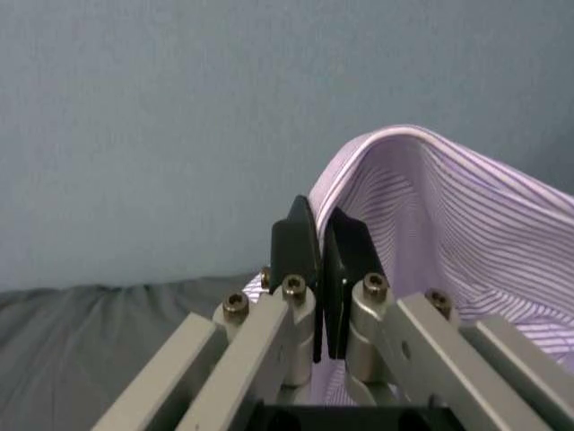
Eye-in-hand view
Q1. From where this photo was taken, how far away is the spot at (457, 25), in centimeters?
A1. ~29.0 centimeters

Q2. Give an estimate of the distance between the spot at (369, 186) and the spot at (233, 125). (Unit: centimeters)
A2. ~25.1 centimeters

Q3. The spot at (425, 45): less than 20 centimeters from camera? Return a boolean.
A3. False

